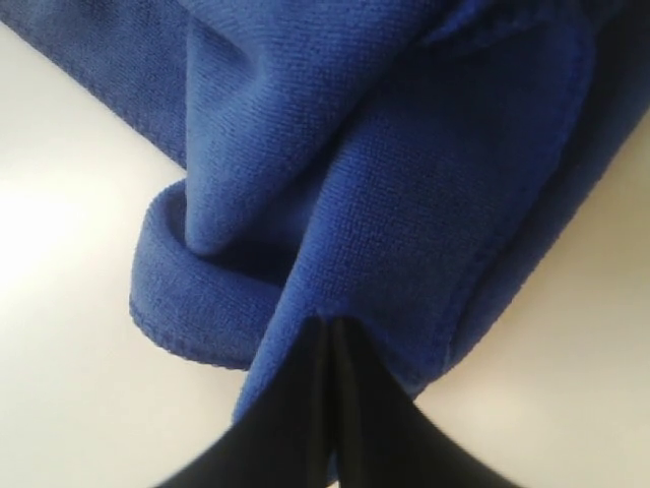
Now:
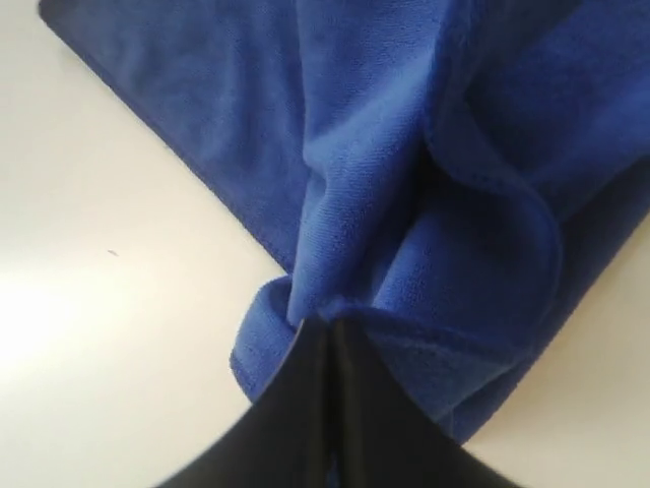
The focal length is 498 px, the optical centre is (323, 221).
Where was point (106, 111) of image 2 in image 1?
out of view
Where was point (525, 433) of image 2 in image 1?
[532, 343]
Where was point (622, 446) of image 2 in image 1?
out of view
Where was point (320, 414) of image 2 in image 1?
on the gripper
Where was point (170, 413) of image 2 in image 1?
[86, 364]
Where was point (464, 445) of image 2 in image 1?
[453, 365]
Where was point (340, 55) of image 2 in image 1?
out of view
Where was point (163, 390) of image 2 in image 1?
[71, 339]
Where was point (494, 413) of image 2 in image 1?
[489, 324]
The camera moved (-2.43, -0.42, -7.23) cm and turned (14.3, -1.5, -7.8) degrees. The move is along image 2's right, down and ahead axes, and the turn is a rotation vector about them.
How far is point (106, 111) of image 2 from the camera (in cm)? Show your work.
In image 1: out of view, so can't triangulate
Estimated depth ≈ 29.0 cm
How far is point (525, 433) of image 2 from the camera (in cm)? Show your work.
In image 1: (532, 343)
Lens distortion: small
Corrected for the turn = (532, 343) rotated by (-14.3, 1.5, 7.8) degrees = (542, 522)
Shift in y = 522 − 433 = 89 px
Pixels from centre = 522 − 221 = 301 px
Depth = (focal length × move down − pixels from centre × move ahead) ÷ shift = (498 × (-0.42) − 301 × (-7.23)) ÷ 89 = (-209.16 − (-2176.23)) ÷ 89 = 1967.07 ÷ 89 = 22.1 cm
